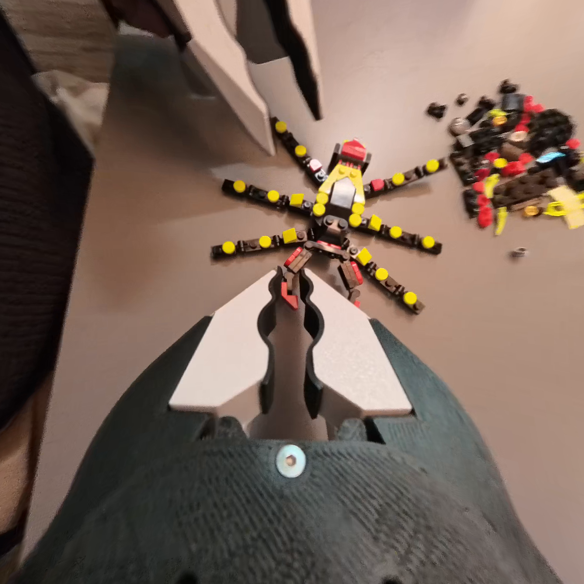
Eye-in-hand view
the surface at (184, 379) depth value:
7.0 cm
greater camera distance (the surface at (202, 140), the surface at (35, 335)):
the surface at (202, 140)
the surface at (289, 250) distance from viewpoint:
17.2 cm
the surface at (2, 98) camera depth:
14.5 cm
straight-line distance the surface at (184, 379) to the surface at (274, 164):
16.6 cm
